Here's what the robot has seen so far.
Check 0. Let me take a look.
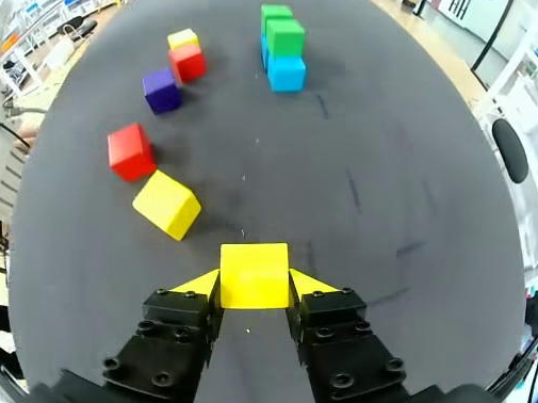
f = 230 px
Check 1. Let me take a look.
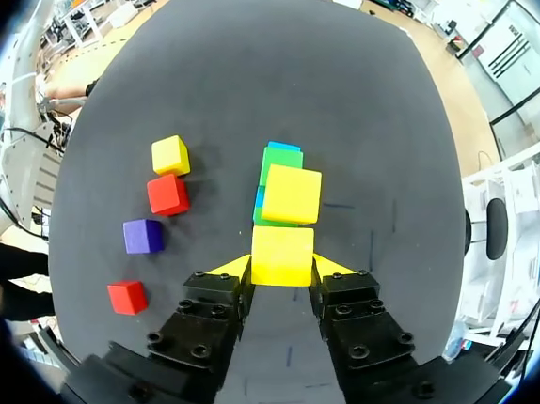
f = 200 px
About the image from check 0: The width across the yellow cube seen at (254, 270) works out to 3.1 cm.
